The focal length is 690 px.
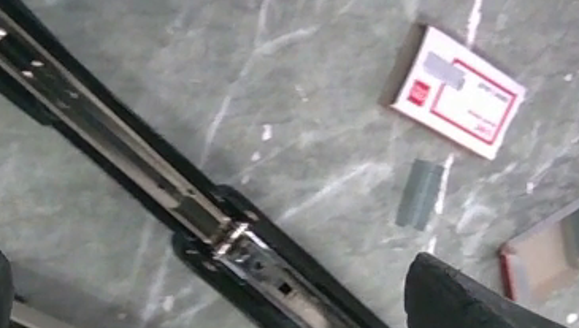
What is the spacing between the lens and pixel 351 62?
0.984 feet

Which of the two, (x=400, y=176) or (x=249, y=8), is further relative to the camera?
(x=400, y=176)

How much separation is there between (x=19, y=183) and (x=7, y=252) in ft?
0.089

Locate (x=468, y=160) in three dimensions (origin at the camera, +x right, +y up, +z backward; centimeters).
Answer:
(8.7, 0.1, -34.6)

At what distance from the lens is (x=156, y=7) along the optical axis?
0.253 meters

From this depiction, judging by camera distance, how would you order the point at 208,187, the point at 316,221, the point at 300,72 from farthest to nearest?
the point at 316,221
the point at 300,72
the point at 208,187

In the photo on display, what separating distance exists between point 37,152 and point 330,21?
0.131 m

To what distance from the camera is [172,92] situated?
26.4 cm

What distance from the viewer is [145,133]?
0.774 ft

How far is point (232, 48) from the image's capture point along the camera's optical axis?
0.891 ft

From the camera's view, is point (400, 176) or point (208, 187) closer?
point (208, 187)

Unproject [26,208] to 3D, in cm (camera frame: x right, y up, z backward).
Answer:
(-9.8, -1.6, -24.7)

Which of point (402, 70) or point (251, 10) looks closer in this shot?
point (251, 10)

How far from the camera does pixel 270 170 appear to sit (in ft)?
0.962

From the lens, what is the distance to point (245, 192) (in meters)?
0.289

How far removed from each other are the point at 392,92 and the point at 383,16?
3.4 centimetres

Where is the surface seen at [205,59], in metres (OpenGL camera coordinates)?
(-0.033, 0.041, -0.267)

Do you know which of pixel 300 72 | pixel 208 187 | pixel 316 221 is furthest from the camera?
pixel 316 221

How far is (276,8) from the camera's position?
277mm

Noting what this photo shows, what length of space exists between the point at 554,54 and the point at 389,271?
0.138 metres

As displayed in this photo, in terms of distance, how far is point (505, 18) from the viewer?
0.336 metres

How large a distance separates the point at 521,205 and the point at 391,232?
0.273ft

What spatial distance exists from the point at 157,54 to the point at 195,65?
1.6 cm
